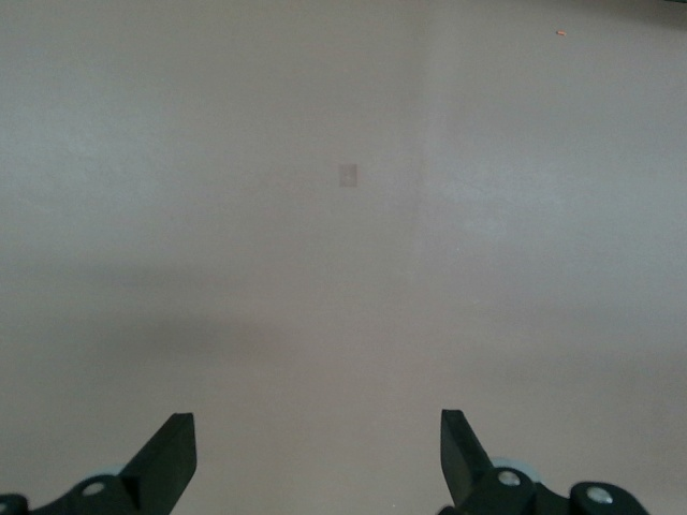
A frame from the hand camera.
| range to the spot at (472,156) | 0.56 meters |
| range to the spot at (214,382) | 0.57 meters |
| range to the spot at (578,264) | 0.58 meters |
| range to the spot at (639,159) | 0.57 meters |
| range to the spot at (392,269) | 0.56 meters |
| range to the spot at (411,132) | 0.55 meters |
